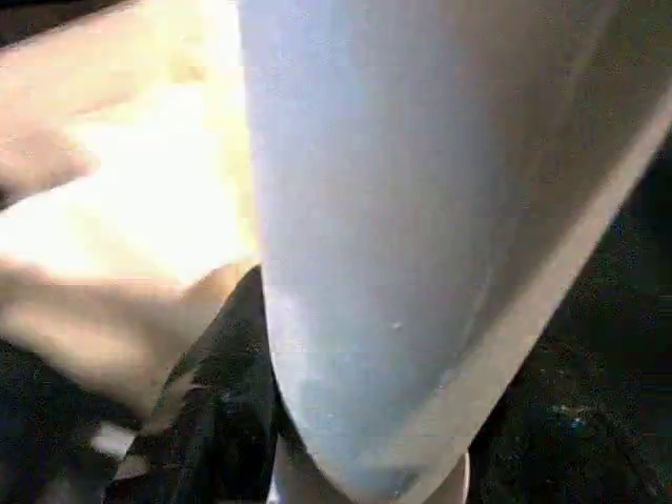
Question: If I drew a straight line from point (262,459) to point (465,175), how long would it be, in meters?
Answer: I'd say 0.056 meters.

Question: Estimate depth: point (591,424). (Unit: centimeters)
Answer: It's roughly 6.0 centimeters from the lens.

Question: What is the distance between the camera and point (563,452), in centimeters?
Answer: Looks like 6.2 centimeters.

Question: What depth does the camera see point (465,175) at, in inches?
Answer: About 1.6 inches.

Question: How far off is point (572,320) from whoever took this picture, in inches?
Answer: Roughly 8.7 inches.

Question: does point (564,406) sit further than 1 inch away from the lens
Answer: Yes

